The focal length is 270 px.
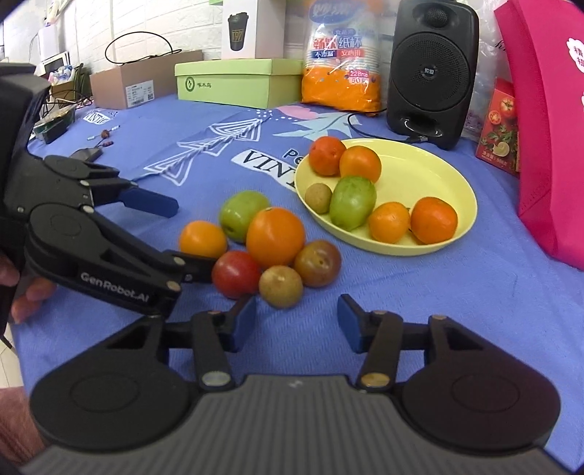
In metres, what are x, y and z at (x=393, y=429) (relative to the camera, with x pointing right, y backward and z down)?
(0.019, -0.040, 0.038)

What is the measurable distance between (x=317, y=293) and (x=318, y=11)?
0.478 m

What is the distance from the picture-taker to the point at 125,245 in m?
0.133

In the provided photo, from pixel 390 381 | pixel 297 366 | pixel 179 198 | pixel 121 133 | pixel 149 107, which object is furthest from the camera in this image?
pixel 149 107

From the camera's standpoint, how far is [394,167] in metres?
0.304

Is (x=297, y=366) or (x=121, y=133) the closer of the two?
(x=297, y=366)

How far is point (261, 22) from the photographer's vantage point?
0.413 meters

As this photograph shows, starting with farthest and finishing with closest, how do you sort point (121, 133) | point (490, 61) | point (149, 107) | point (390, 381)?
point (149, 107)
point (121, 133)
point (490, 61)
point (390, 381)

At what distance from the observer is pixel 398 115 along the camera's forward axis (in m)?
0.373

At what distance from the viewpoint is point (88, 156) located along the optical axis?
33.2 cm

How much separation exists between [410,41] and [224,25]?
15.08 inches

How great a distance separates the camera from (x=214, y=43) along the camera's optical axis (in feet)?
1.991

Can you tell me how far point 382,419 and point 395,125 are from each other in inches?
16.68

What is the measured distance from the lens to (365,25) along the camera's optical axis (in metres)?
0.361

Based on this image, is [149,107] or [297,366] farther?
[149,107]

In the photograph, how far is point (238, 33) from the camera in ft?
1.429

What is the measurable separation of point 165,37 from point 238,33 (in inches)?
18.82

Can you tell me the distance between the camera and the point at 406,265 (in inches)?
7.68

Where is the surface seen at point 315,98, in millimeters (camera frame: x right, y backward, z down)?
(36, -449, -244)

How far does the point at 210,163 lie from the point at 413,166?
0.244 meters

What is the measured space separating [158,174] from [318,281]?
23.5 centimetres

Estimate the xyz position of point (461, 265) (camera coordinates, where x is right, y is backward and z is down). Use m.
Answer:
(0.136, -0.193, 0.025)
